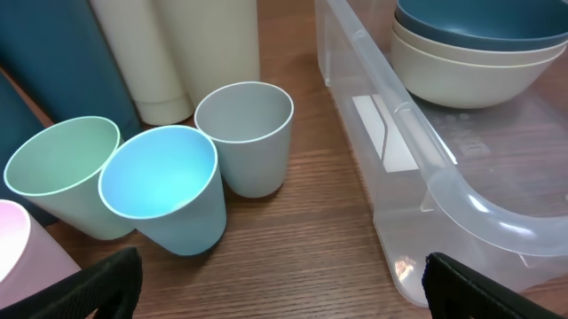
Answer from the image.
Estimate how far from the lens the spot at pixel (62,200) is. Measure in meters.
0.181

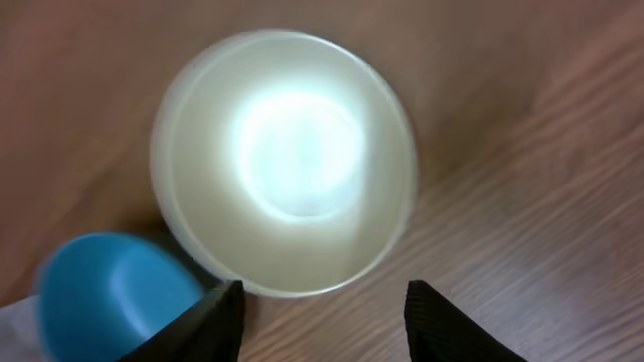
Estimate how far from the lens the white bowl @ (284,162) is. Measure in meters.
0.271

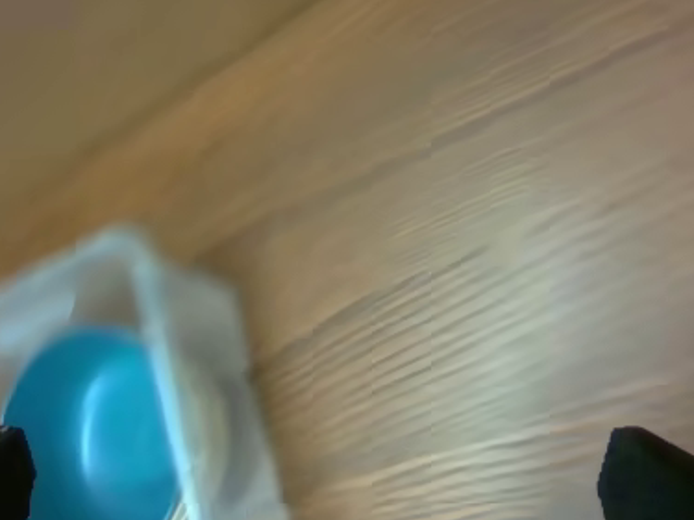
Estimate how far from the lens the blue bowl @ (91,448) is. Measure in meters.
0.482

